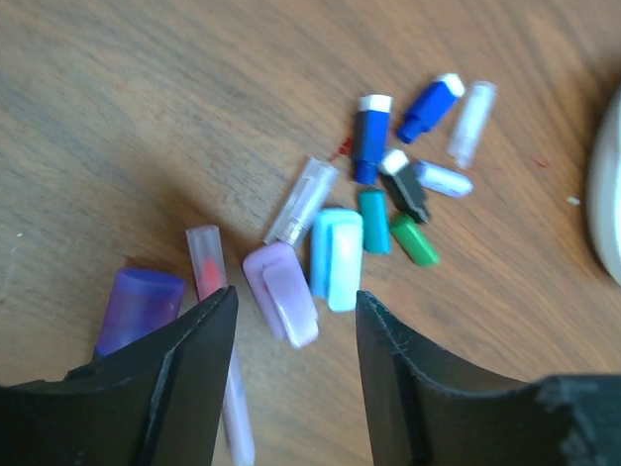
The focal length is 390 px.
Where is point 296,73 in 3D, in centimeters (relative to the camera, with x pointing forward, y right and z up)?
(16.7, -0.6, 6.9)

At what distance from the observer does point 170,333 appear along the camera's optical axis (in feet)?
0.316

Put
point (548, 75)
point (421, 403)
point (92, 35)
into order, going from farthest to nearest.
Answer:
point (548, 75)
point (92, 35)
point (421, 403)

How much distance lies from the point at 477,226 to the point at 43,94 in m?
0.216

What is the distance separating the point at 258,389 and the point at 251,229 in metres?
0.079

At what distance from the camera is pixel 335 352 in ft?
0.660

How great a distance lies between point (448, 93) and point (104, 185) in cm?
15.8

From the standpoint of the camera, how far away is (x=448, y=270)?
221 mm

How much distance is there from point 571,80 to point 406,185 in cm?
14.3

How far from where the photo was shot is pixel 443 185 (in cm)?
19.6

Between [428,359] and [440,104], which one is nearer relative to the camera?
[428,359]

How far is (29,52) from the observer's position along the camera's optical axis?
13.1cm

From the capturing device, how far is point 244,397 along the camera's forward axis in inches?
6.95

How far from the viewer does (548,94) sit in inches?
8.93

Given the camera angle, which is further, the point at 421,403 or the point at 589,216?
the point at 589,216

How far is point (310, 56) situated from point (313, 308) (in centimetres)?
11.1

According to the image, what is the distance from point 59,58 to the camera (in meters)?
0.134

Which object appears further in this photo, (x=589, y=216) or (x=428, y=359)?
(x=589, y=216)

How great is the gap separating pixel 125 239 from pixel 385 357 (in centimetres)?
11.4

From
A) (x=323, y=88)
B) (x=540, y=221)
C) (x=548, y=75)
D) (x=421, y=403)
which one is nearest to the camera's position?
(x=421, y=403)

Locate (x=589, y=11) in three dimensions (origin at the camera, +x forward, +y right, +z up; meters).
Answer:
(0.228, 0.168, 0.133)

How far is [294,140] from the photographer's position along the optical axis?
0.564 feet

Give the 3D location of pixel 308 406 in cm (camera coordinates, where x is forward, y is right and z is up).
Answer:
(20.1, -0.1, -9.1)
